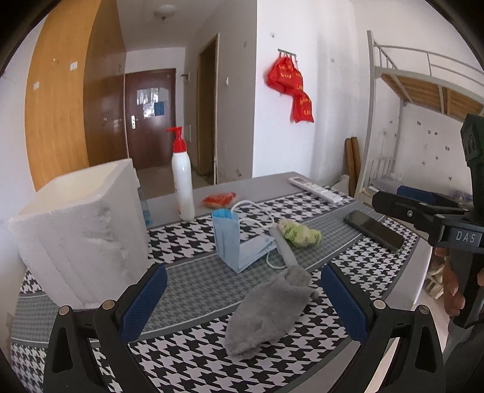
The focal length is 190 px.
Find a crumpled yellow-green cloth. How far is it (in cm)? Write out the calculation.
Position in the image: (299, 234)
Edges: (293, 245), (302, 224)
Size in the image = sqrt((302 - 293)**2 + (245 - 224)**2) = 23 px
Physical size ~ 4.1 cm
Depth = focal length * physical size / size in the image = 190 * 4.1 / 23 = 33.9 cm
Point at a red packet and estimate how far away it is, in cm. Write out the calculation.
Position in the image: (219, 199)
Edges: (202, 203), (235, 198)
Size in the image = sqrt((235 - 202)**2 + (203 - 198)**2) = 33 px
Physical size ~ 8.2 cm
Depth = focal length * physical size / size in the image = 190 * 8.2 / 33 = 47.2 cm
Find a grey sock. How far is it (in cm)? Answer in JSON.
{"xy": [269, 305], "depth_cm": 21.5}
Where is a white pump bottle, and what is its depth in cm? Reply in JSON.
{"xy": [183, 178], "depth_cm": 35.0}
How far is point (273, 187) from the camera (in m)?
0.577
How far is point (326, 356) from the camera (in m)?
0.148
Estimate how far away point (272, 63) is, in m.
1.138
